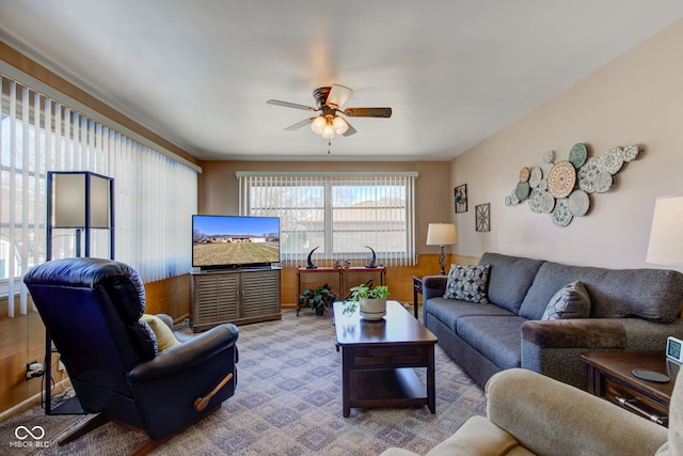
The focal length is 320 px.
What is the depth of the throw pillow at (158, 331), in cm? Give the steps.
Endpoints: (147, 313), (167, 350)
Real size ≈ 24.3 cm
Size in pixels = √((167 - 147)² + (350 - 313)²) = 42 px
Depth = focal length · real size / size in pixels = 320 · 24.3 / 42 = 185.1 cm
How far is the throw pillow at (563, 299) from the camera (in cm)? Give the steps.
Endpoints: (545, 309), (591, 309)
Real size ≈ 30.2 cm
Size in pixels = 591 - 545 = 46 px
Depth = focal length · real size / size in pixels = 320 · 30.2 / 46 = 210.1 cm
